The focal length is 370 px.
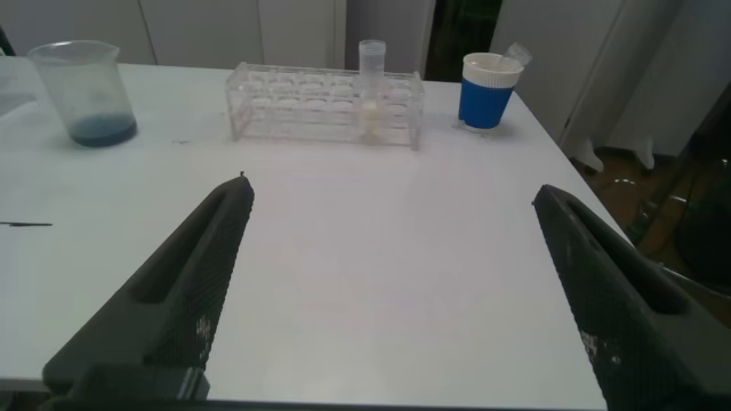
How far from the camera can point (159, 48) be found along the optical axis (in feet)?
4.32

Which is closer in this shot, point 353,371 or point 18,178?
point 353,371

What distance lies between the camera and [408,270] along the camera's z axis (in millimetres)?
325

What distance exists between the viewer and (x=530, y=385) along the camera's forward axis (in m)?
0.25

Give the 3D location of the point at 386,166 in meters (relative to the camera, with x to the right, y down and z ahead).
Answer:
(0.029, -0.052, 0.445)

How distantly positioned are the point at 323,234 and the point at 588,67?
1506mm

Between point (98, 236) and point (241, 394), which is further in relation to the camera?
point (98, 236)

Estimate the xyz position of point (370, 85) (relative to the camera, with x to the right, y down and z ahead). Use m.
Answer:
(0.010, -0.155, 0.461)

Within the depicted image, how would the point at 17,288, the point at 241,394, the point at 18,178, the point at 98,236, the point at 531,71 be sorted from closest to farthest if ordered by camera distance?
the point at 241,394
the point at 17,288
the point at 98,236
the point at 18,178
the point at 531,71

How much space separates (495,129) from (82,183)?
0.52m

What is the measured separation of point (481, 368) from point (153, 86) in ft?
2.02

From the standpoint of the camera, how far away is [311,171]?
42.9 centimetres

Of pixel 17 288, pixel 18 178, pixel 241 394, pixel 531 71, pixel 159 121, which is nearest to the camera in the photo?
pixel 241 394

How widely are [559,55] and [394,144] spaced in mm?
1272

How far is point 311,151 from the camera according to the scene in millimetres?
461

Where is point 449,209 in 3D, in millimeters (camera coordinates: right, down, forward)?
(91, 0, 389)

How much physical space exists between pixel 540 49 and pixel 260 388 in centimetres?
156.9

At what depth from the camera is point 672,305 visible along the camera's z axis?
7.8 centimetres

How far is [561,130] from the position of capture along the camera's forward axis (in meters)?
1.58

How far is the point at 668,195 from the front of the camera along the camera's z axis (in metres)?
0.99

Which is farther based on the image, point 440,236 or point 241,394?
point 440,236

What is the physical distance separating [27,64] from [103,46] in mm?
336

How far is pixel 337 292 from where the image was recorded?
0.30 m
